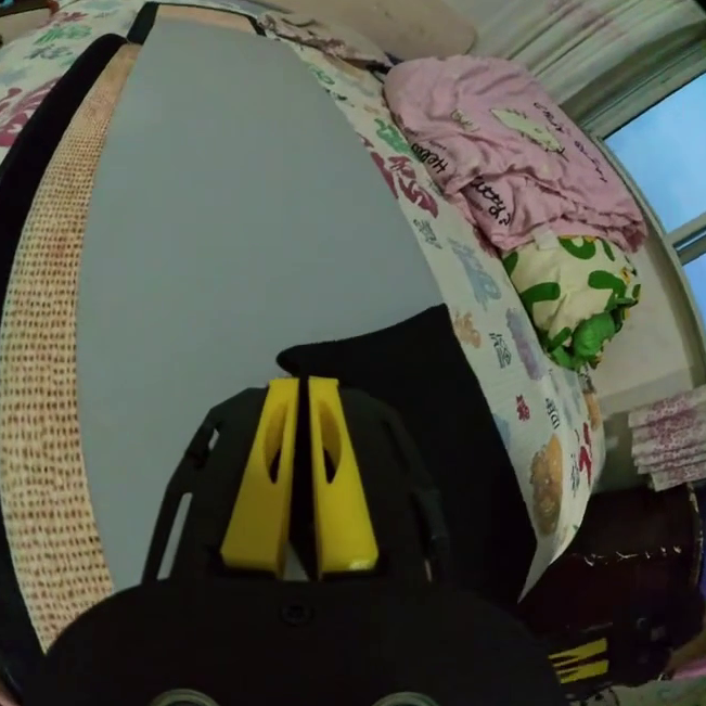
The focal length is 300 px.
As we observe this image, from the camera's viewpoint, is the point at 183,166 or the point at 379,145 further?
the point at 379,145

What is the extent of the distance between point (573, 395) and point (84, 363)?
107.2 cm

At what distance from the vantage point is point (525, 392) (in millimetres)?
525

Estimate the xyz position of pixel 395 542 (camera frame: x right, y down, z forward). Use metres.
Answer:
(0.011, 0.043, 0.061)

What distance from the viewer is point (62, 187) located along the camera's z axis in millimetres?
170

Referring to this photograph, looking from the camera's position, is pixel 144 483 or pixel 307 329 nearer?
pixel 144 483

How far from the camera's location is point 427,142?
675 mm

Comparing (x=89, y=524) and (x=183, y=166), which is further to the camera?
(x=183, y=166)

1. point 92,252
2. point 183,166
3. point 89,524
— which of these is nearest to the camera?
point 89,524

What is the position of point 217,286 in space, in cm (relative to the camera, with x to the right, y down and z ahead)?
(-11.1, -5.6, 23.3)

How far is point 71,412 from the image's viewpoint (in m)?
0.137

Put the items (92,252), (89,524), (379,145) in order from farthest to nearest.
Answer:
(379,145) → (92,252) → (89,524)

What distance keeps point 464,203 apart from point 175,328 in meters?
0.706

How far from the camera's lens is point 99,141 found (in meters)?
0.206

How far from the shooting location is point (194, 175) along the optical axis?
0.860ft

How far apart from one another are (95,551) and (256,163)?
416 millimetres

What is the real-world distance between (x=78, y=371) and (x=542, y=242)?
0.887 meters

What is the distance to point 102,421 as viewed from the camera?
14.8 centimetres

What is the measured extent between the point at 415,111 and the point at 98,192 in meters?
0.865

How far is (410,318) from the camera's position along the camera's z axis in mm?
365

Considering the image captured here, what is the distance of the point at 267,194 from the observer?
31.0 centimetres

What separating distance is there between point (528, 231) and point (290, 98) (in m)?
0.616

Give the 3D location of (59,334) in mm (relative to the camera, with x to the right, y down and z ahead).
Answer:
(-199, -16, 145)
